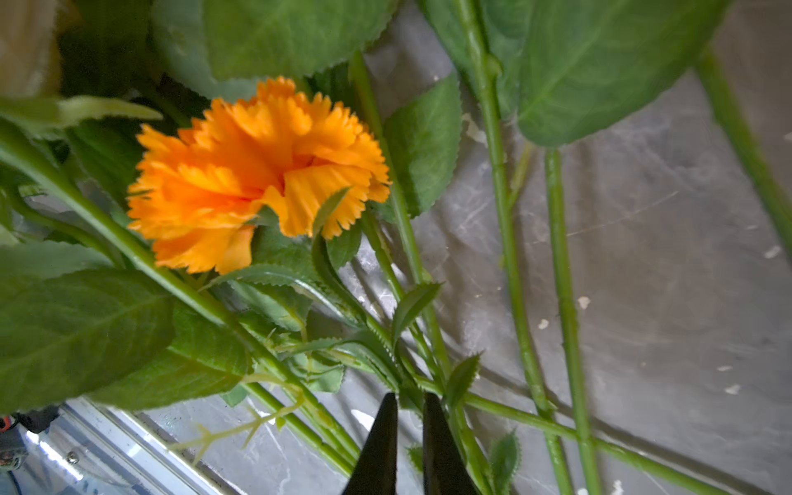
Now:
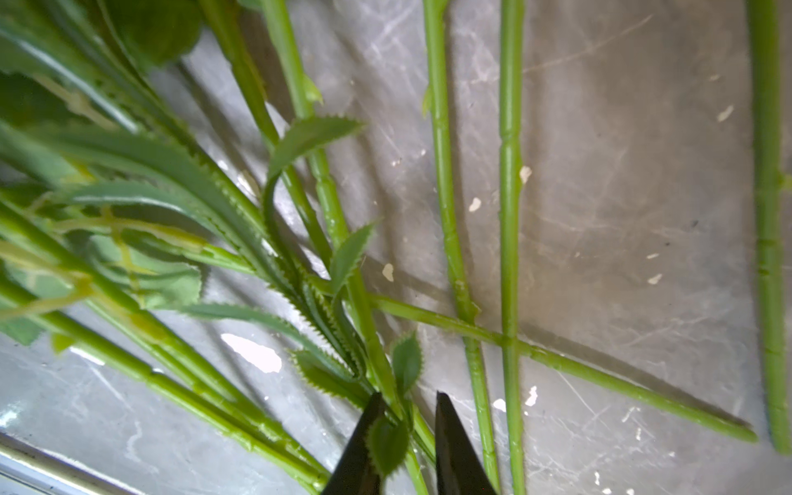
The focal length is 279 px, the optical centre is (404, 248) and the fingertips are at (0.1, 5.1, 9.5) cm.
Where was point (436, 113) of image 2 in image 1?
[508, 267]
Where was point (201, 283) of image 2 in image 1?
[343, 374]
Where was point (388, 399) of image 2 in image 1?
[479, 480]
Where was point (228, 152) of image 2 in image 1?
[365, 289]
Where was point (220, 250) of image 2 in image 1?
[364, 362]
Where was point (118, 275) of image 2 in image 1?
[301, 373]
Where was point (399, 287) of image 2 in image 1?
[485, 383]
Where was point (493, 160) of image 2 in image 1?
[555, 293]
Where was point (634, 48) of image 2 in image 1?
[667, 212]
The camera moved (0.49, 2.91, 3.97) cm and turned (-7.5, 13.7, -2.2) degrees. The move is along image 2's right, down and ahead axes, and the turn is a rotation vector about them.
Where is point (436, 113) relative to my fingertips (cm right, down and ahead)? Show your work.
Same point in image 1: (508, 267)
Lens distortion: small, but non-square pixels can throw off triangulation
Depth ≈ 8.3 cm
Right of the camera ≈ 1.0 cm
Down from the camera ≈ -3.8 cm
Offset = (right, down, depth) − fingertips = (1.0, -3.8, 8.3) − (0.1, 5.1, 9.5) = (0.9, -8.9, -1.2) cm
Is that point where the fingertips would close? no
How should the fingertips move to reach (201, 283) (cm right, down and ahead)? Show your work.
Same point in image 1: (343, 374)
Lens distortion: small
Without the rotation = (343, 374) rotated by (7.5, -13.7, 2.2) degrees = (268, 337)
Shift in x = 268 − 201 = 67 px
Pixels from centre = 268 − 404 = -136 px
Depth = (focal length × move right − pixels from centre × move ahead) ÷ shift = (279 × 0.49 − (-136) × 3.97) ÷ 67 = (136.71 − (-539.92)) ÷ 67 = 676.63 ÷ 67 = 10.1 cm
Right of the camera = (x − centre x) × depth ÷ focal length = (201 − 404) × 10.1 ÷ 279 = -7.3 cm
Down from the camera = (y − centre y) × depth ÷ focal length = (283 − 248) × 10.1 ÷ 279 = 1.3 cm
Offset = (right, down, depth) − fingertips = (-7.3, 1.3, 10.1) − (0.1, 5.1, 9.5) = (-7.4, -3.8, 0.6) cm
Is that point where the fingertips would close? no
